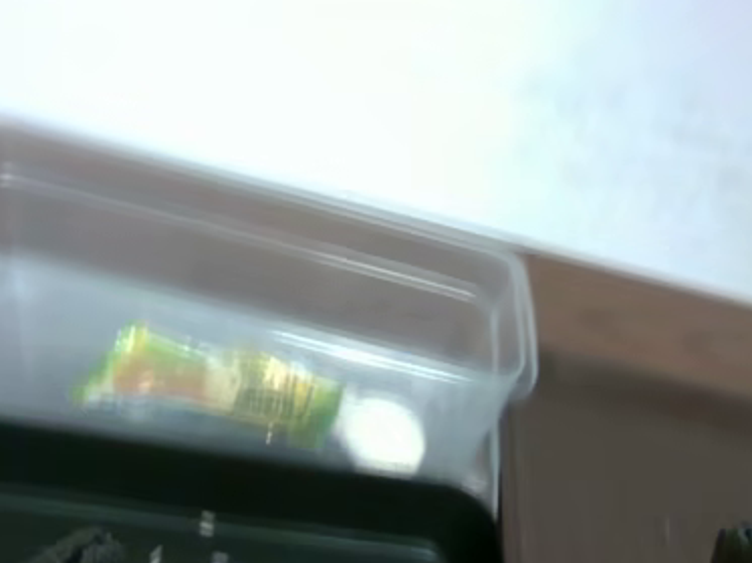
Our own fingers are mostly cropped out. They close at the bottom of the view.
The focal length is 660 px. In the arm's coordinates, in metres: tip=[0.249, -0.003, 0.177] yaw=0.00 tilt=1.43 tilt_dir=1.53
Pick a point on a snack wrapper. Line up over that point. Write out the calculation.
Snack wrapper: at (212, 384)
Where the gripper would land: below the image
Gap right in the image ≈ -0.067 m
Gap up in the image ≈ 0.207 m
Image right, in the arm's axes = (cos(yaw), sin(yaw)) = (cos(0.00), sin(0.00)) = (1.000, 0.000)
Image up, in the arm's axes = (-sin(yaw), cos(yaw)) = (0.000, 1.000)
Move = gap right × image right + gap up × image up = -0.067 × (1.000, 0.000) + 0.207 × (0.000, 1.000) = (-0.067, 0.207) m
Goal = tip + move = (0.249, -0.003) + (-0.067, 0.207) = (0.182, 0.204) m
Distance to move = √((-0.067)² + 0.207²) = 0.218 m
Lined up already (within 0.02 m)? 0.218 ≥ 0.02, so no
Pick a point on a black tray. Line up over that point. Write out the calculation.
Black tray: at (7, 509)
Where the gripper would land: below the image
Gap right in the image ≈ -0.135 m
Gap up in the image ≈ 0.131 m
Image right, in the arm's axes = (cos(yaw), sin(yaw)) = (cos(0.00), sin(0.00)) = (1.000, 0.000)
Image up, in the arm's axes = (-sin(yaw), cos(yaw)) = (0.000, 1.000)
Move = gap right × image right + gap up × image up = -0.135 × (1.000, 0.000) + 0.131 × (0.000, 1.000) = (-0.135, 0.131) m
Goal = tip + move = (0.249, -0.003) + (-0.135, 0.131) = (0.114, 0.128) m
Distance to move = √((-0.135)² + 0.131²) = 0.188 m
Lined up already (within 0.02 m)? 0.188 ≥ 0.02, so no
